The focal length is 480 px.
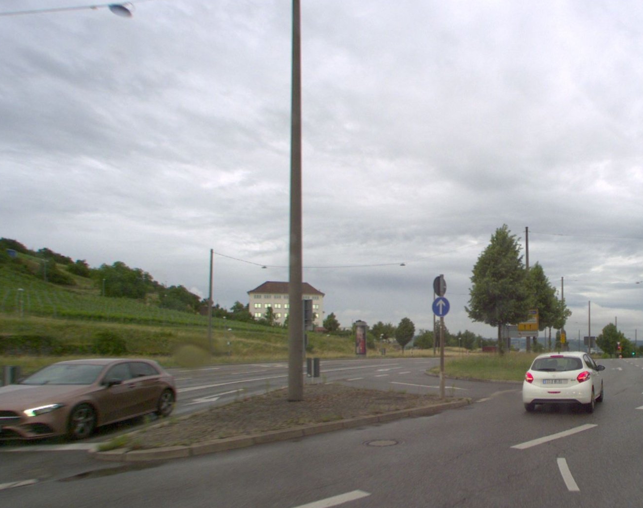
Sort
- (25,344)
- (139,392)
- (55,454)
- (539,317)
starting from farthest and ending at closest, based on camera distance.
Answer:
(25,344), (539,317), (139,392), (55,454)

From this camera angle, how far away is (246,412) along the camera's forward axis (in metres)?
11.2

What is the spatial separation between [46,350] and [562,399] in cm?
6098

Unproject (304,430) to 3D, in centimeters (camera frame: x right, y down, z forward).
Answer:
(-29, 322, 891)

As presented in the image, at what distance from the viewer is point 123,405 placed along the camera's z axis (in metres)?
10.9

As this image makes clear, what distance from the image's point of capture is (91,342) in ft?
211

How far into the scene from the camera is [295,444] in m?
8.29

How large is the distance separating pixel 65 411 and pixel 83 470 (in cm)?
255

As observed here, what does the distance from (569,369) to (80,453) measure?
9.18m

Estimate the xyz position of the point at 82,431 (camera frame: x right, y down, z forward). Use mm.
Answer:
(-4175, 3247, 9774)

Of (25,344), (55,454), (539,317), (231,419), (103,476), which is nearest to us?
(103,476)

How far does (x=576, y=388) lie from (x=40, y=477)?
933 centimetres

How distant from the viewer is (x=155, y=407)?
1197 cm

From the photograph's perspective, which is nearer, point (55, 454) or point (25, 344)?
point (55, 454)

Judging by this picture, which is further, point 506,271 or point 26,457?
point 506,271

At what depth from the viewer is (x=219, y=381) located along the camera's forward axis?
22.9m

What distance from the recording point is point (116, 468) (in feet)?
24.8

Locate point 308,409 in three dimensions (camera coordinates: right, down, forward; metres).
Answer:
(-0.27, 3.58, 11.34)

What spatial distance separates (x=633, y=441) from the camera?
6.22 metres

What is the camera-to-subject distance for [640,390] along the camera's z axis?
14.0m

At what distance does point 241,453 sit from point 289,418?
2.07m

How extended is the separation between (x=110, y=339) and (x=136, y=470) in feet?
197

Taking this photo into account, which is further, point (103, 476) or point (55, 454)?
point (55, 454)
